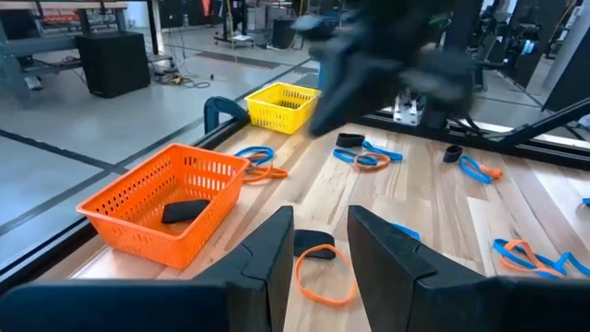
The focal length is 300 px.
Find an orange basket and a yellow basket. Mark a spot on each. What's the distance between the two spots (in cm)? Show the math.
Orange basket: at (189, 173), depth ≈ 40.0 cm
Yellow basket: at (289, 98), depth ≈ 69.8 cm
Difference in the image plane ≈ 21.4 cm
Depth difference = 69.8 − 40.0 = 29.8 cm
Total distance = √(difference in the image plane² + depth difference²) = √(21.4² + 29.8²) = 36.7 cm
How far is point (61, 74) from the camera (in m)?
3.519
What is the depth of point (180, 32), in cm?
564.6
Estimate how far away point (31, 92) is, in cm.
298.3
